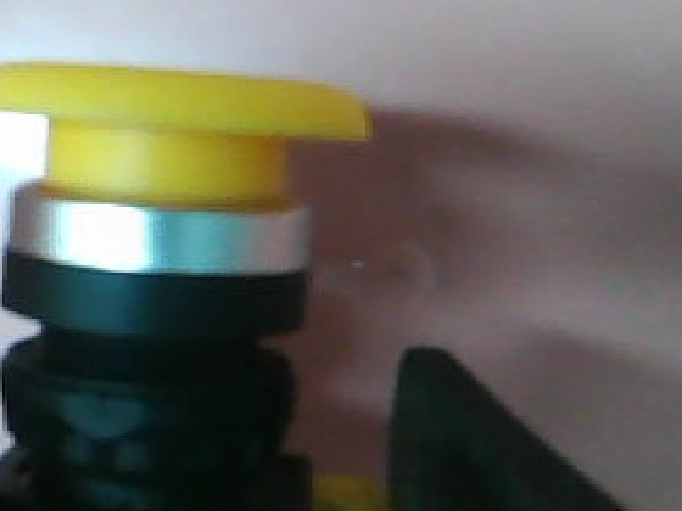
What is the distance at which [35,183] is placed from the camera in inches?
4.21

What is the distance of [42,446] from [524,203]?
7.6cm

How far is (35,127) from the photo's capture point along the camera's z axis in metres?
0.153

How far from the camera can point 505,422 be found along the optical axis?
0.341 ft

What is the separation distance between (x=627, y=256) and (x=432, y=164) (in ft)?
0.086

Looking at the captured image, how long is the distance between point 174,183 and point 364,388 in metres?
0.063

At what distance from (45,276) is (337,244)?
60 mm

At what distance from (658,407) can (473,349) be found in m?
0.023

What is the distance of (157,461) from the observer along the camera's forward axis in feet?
0.332

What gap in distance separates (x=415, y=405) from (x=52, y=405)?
0.032m

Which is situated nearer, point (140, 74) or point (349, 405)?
point (140, 74)

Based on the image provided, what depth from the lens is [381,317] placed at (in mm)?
157

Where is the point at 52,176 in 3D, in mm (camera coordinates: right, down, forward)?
(-26, -7, 105)

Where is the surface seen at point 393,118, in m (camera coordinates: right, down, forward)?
(0.007, -0.017, 0.154)

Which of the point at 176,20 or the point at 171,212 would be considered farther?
the point at 176,20

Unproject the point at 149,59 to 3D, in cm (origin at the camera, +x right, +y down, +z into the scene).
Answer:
(-2.5, -2.5, 15.3)

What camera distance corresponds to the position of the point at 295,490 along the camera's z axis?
109mm

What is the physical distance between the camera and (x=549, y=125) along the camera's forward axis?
0.508 ft

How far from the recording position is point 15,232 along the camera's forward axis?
0.341 feet

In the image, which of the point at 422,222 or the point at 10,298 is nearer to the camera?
the point at 10,298

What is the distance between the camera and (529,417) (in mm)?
159
